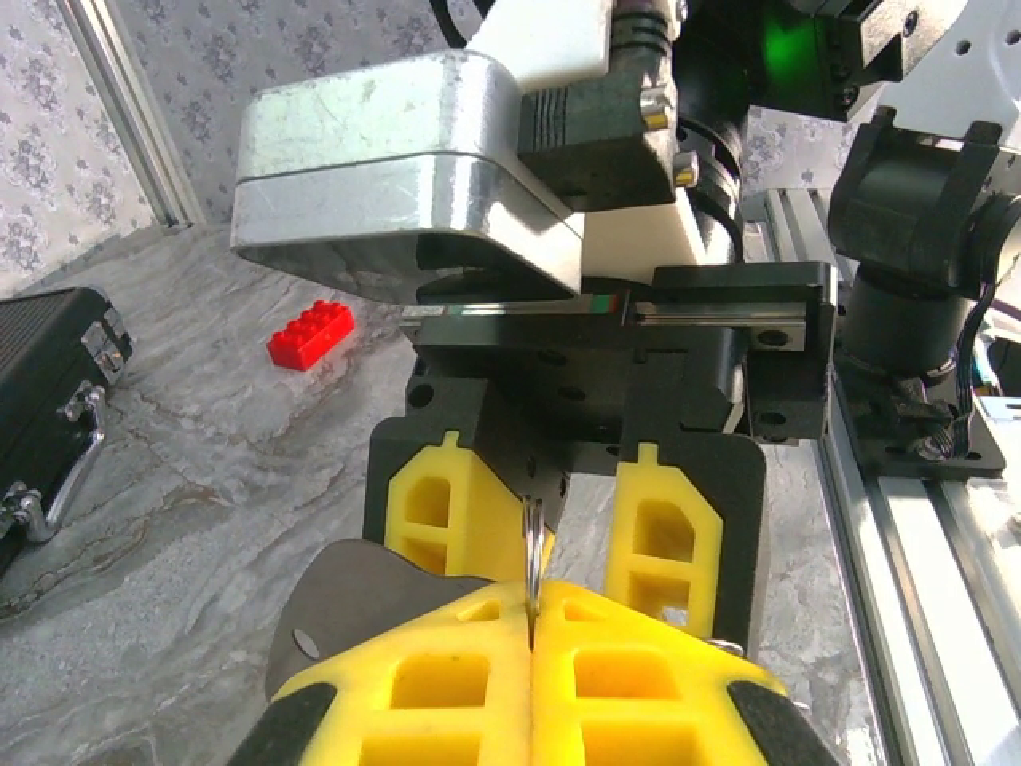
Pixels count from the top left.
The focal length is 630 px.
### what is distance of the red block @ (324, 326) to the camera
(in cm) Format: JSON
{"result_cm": 47.5}

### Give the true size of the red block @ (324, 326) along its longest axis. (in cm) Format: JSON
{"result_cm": 6.9}

